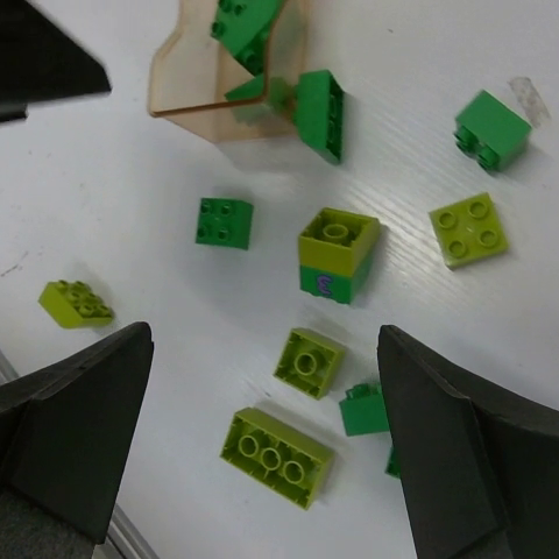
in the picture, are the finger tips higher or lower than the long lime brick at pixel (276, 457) higher
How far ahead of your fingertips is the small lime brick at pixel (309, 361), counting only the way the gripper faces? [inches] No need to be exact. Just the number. 2
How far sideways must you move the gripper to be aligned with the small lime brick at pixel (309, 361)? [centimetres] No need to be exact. right: 2
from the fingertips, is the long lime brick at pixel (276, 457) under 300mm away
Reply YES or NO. YES
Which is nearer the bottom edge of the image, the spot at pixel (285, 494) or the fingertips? the spot at pixel (285, 494)
